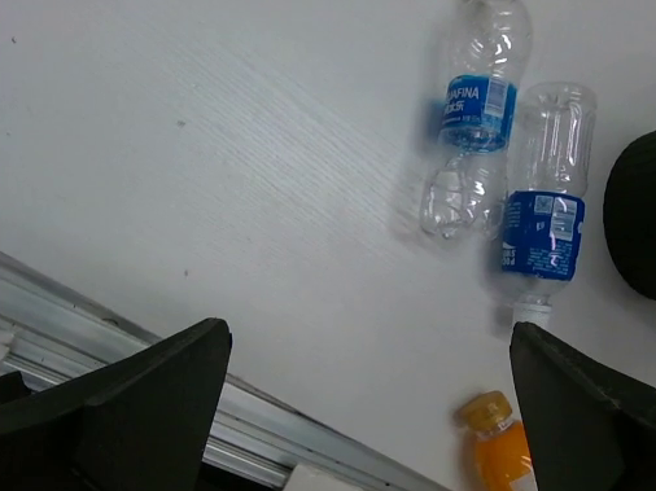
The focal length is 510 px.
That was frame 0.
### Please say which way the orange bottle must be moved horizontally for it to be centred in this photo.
left

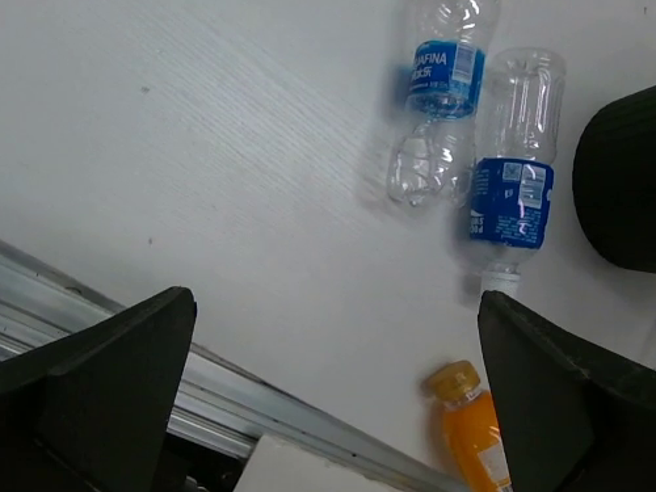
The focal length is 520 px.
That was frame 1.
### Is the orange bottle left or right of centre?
right

